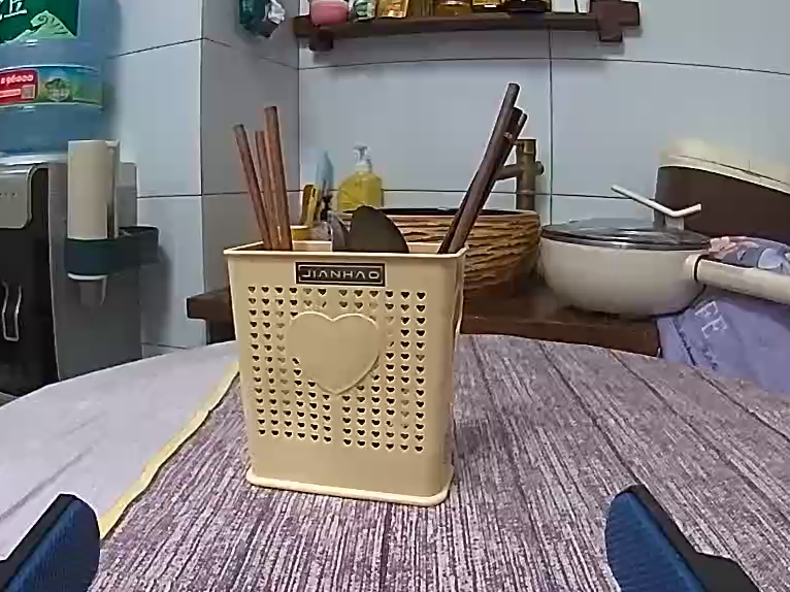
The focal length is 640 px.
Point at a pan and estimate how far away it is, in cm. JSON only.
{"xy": [610, 264], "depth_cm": 85.7}
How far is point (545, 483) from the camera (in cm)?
39.7
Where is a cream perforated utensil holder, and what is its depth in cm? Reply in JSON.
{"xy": [346, 338], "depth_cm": 36.5}
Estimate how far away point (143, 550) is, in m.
0.319
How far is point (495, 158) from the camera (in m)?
0.387
